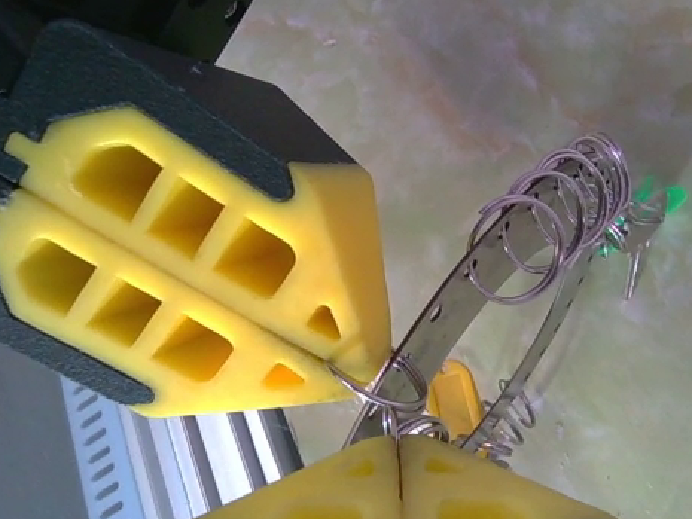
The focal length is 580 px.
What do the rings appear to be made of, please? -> Shiny, silvery metal
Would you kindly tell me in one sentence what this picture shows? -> It shows yellow gripper fingers at a perforated metal strip strung with silvery rings, over a pale marbled surface.
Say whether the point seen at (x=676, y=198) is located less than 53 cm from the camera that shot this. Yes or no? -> yes
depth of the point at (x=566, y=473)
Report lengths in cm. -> It's 23.2 cm away.
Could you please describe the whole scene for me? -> Yellow gripper fingers with dark parts reach over a pale, marbled surface, close to a curved metal strip with holes along it. Many silvery rings are threaded on the strip, with a small yellow item and some green and metallic pieces nearby. A ridged metallic structure with a slotted pale panel is visible at the lower left.
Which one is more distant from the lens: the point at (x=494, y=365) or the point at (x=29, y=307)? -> Probably the point at (x=494, y=365).
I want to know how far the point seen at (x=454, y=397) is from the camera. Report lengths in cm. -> Roughly 25.6 cm.
